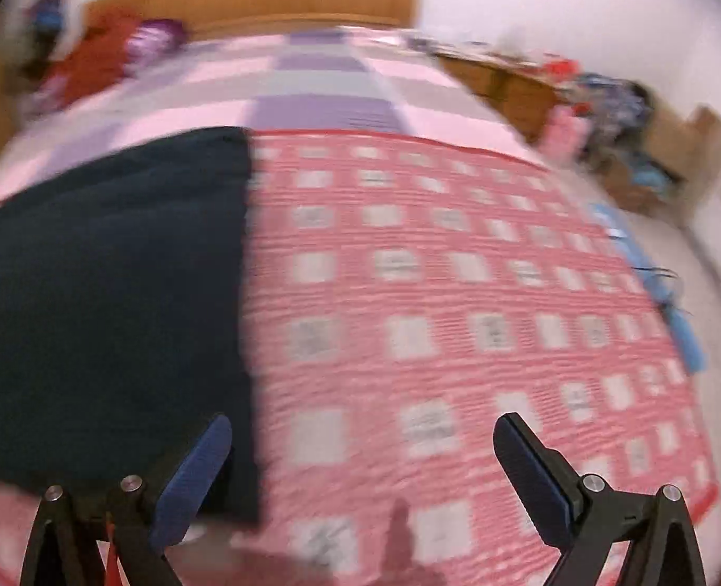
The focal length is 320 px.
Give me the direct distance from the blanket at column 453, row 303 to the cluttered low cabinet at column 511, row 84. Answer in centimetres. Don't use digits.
Two hundred five centimetres.

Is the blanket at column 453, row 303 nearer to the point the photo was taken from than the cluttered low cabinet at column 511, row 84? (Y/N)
Y.

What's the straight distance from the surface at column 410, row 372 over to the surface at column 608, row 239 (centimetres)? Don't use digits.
Fifty-one centimetres.

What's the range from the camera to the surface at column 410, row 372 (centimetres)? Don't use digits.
Twenty-six centimetres.

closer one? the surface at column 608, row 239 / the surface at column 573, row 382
The surface at column 573, row 382.

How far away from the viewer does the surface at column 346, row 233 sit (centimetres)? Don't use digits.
Thirty-seven centimetres.

